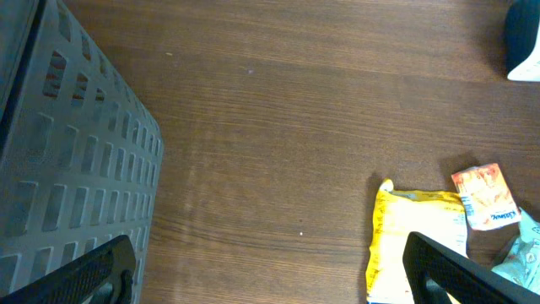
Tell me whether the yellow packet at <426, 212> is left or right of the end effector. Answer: right
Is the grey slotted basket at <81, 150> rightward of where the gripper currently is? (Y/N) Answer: N
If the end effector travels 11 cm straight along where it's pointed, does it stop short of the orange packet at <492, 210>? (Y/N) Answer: Y
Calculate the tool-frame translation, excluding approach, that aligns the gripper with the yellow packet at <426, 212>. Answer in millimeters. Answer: 197 mm right / 147 mm down
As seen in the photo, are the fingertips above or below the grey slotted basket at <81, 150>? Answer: below
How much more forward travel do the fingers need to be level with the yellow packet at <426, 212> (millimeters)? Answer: 205 mm
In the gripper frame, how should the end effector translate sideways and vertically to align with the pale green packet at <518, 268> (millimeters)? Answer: 297 mm right / 197 mm down
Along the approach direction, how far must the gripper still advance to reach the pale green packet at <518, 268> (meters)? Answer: 0.162 m
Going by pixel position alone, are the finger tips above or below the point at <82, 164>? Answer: below
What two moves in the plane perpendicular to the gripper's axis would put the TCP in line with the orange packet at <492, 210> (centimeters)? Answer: 27.8 cm right / 14.3 cm down
